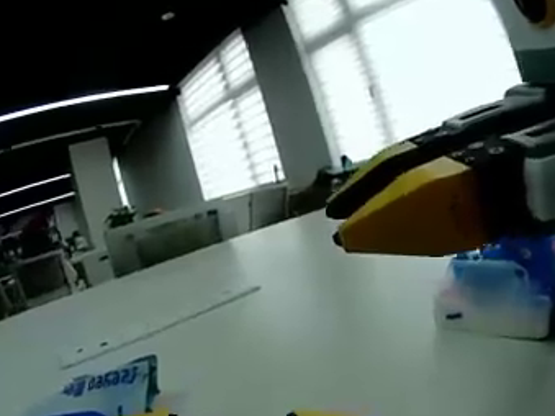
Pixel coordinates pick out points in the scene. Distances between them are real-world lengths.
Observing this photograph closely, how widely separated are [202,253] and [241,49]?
3.111 meters

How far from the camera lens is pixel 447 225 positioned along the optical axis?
4.23 inches

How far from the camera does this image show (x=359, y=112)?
2680 millimetres

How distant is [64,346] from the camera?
40.1 centimetres

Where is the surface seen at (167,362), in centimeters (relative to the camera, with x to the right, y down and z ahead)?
(-10.5, 14.9, 30.0)

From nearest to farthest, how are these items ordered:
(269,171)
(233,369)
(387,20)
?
(233,369)
(387,20)
(269,171)

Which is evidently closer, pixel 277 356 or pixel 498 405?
pixel 498 405

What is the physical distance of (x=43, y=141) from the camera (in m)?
4.206

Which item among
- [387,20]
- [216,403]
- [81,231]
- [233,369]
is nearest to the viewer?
[216,403]

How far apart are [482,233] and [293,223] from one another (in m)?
1.011

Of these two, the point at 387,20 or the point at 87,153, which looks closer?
the point at 387,20

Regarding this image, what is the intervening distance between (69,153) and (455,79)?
17.066 feet

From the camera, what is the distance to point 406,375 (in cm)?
19.7

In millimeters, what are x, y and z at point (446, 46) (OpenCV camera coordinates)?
(1180, -1139, 2014)

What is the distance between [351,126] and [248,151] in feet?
4.367

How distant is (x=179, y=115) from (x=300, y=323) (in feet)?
15.484

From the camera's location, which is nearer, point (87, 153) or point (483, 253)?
point (483, 253)

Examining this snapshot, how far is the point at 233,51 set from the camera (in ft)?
11.733

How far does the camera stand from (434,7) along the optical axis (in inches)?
77.98

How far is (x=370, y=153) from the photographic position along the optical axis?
8.780ft

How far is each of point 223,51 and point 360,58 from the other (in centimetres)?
182.5

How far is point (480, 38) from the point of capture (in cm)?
180.7

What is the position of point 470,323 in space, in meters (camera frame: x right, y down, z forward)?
(0.150, 0.082, 0.224)
